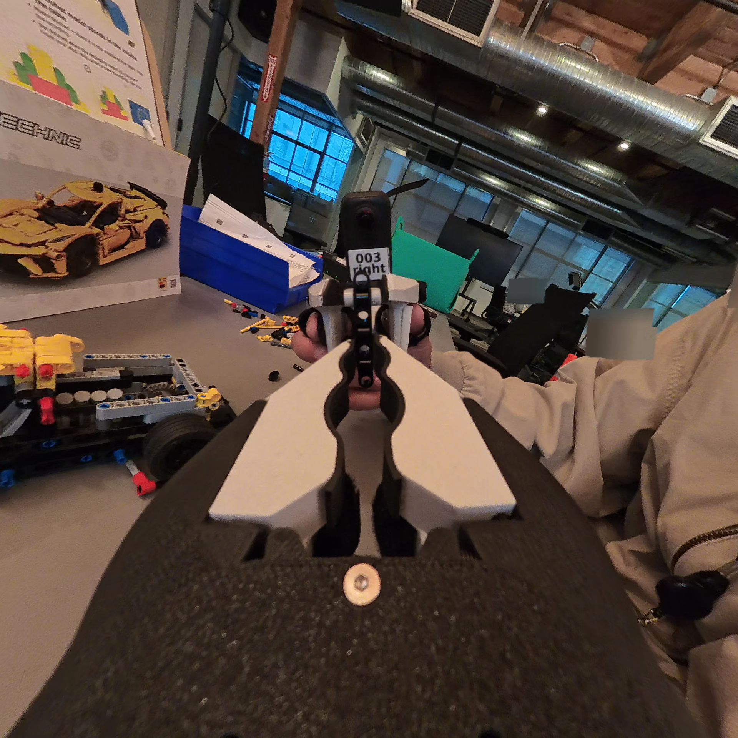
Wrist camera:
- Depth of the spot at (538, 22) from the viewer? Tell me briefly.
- The spot at (538, 22) lies at roughly 2810 millimeters from the camera.
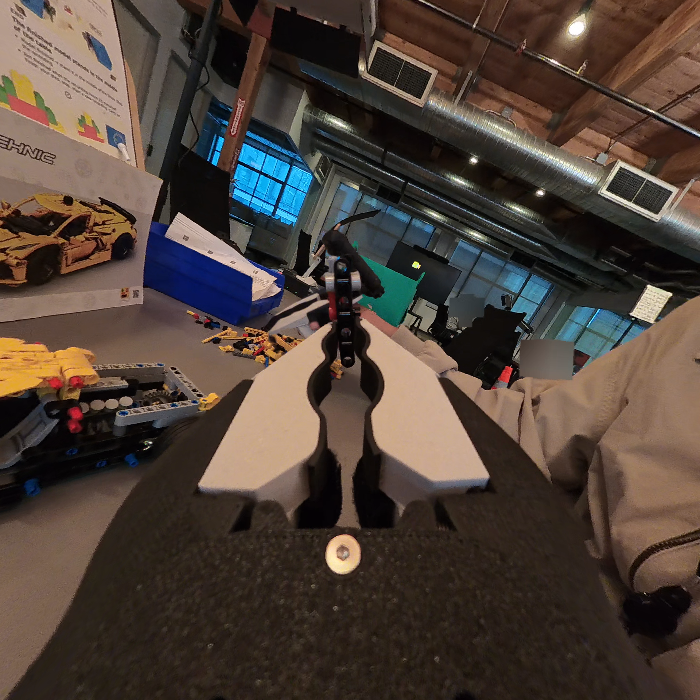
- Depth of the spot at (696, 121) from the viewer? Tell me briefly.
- The spot at (696, 121) lies at roughly 2761 millimeters from the camera.
